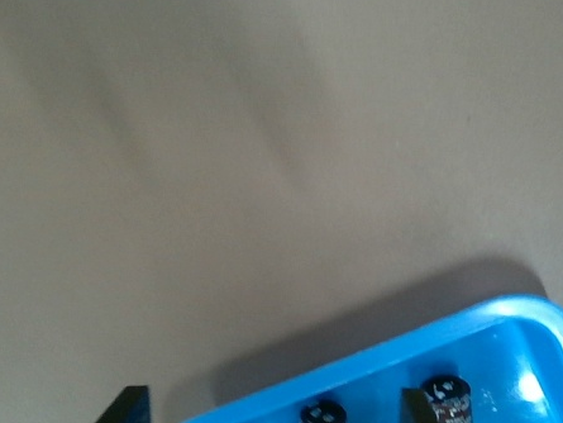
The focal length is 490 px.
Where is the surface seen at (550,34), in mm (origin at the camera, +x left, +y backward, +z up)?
(-137, -245, 89)

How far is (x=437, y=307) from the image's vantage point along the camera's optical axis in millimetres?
291

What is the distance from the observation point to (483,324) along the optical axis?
25.4cm

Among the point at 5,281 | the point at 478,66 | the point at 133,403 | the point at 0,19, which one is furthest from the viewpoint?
the point at 5,281

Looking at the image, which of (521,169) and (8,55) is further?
(8,55)

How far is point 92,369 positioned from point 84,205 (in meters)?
0.116

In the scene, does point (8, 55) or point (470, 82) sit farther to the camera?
point (8, 55)

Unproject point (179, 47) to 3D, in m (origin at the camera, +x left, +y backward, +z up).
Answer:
(0.055, -0.272, 0.089)

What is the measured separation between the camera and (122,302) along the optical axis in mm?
319

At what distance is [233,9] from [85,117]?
10.5 centimetres

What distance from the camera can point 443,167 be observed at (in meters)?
0.269

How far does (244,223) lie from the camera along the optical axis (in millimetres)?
293

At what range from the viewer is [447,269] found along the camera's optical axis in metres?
0.284

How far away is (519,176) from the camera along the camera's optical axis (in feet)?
0.868

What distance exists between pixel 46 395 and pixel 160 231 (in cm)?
15.6

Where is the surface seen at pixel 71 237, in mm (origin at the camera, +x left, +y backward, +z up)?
(131, -311, -16)

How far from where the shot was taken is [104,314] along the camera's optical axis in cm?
32.3

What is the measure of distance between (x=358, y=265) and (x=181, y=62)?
0.499 ft

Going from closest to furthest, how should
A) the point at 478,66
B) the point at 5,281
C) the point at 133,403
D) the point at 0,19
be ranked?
the point at 133,403 < the point at 478,66 < the point at 0,19 < the point at 5,281

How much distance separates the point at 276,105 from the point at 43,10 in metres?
0.137

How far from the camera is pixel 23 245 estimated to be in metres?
0.317

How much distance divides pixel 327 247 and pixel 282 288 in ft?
0.126

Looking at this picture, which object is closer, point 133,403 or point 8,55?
point 133,403
